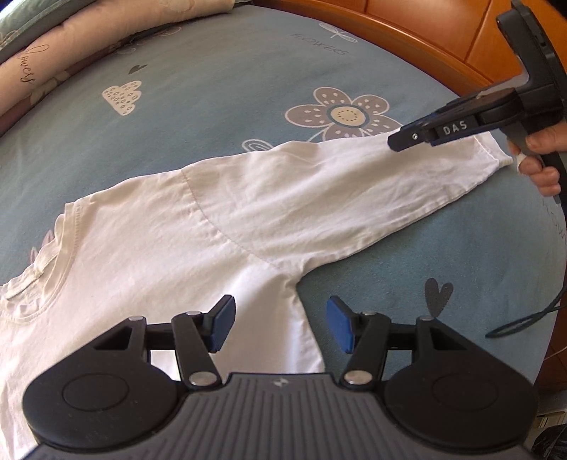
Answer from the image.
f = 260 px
Estimate depth: the white long-sleeved shirt at (x=184, y=241). Measure in cm.
=> about 22.9 cm
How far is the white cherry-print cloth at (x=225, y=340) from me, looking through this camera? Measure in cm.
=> not visible
What's the distance to the blue flowered bedsheet at (x=220, y=92) from the camera position? Measure in cm.
=> about 33.7 cm
